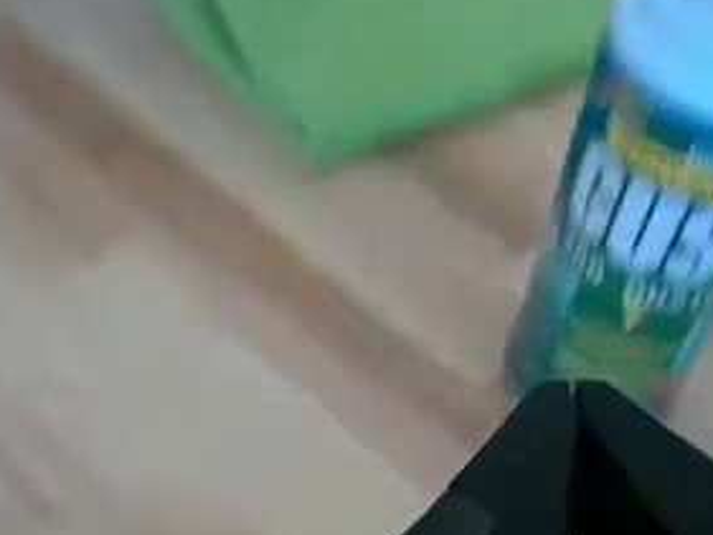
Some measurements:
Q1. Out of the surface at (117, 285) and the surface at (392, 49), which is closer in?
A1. The surface at (117, 285) is nearer.

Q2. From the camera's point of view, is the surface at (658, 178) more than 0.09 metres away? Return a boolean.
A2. True

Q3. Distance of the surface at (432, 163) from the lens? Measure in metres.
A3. Looks like 0.389 metres.

